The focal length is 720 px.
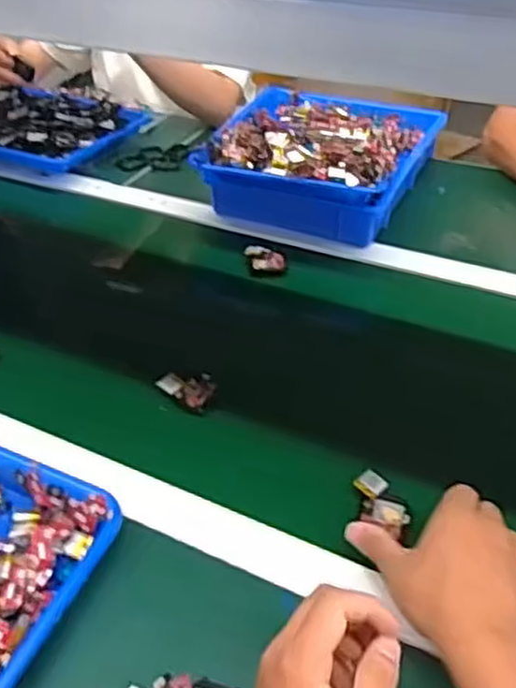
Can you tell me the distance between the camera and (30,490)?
58.4cm

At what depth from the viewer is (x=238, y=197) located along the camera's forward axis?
858 millimetres

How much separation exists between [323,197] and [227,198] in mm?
123

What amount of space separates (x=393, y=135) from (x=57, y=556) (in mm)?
662

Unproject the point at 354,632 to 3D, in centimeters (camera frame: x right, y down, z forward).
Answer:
(5.2, 15.8, 44.4)

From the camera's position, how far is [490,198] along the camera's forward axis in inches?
38.91

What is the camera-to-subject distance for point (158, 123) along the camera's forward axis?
1146 millimetres

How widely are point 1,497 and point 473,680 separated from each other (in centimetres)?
35.9

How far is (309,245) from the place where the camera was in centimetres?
86.2

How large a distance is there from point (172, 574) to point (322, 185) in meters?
0.46

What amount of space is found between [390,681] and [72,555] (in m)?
0.25

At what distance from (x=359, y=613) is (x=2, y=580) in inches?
9.69

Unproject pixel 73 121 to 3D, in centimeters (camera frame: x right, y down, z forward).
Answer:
(-29.1, -35.5, 107.2)

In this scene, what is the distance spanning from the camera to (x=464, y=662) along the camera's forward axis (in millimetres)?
437

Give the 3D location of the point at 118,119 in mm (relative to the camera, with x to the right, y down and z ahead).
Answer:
(-225, -366, 1101)

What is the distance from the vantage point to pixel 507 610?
0.46 metres

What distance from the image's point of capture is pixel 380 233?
900 mm

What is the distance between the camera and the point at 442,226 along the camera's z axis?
92.1 cm
